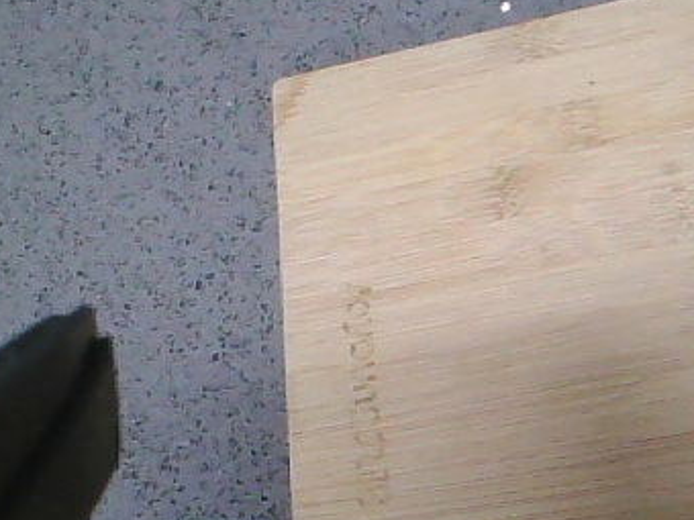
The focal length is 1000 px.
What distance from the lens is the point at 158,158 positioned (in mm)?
395

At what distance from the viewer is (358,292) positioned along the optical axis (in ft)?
1.095

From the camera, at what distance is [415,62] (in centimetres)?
35.5

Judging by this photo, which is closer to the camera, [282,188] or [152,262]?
[282,188]

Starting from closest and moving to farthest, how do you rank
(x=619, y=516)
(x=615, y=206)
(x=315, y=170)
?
(x=619, y=516) → (x=615, y=206) → (x=315, y=170)

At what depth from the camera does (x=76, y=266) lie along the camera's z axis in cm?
39.0

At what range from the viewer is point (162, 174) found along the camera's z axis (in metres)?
0.392

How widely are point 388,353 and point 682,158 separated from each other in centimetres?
11.4

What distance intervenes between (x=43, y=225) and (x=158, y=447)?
0.103 meters

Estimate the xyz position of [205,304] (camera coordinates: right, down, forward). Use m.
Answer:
(-0.050, 0.015, 0.369)

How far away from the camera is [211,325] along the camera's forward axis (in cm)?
36.5

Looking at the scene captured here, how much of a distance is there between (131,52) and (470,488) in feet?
0.747

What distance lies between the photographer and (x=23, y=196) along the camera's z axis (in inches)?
16.06

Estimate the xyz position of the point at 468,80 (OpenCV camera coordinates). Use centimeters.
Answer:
(4.2, -6.3, 34.6)

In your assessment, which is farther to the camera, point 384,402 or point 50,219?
point 50,219

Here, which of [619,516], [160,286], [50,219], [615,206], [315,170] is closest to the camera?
[619,516]

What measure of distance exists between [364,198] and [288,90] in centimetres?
5.5

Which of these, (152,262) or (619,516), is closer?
(619,516)

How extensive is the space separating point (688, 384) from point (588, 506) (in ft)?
0.149

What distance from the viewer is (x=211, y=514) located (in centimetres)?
34.3

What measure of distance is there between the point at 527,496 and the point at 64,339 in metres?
0.219

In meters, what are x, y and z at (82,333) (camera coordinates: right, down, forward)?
(-0.027, 0.007, 0.106)

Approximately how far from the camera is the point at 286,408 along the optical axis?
1.136ft
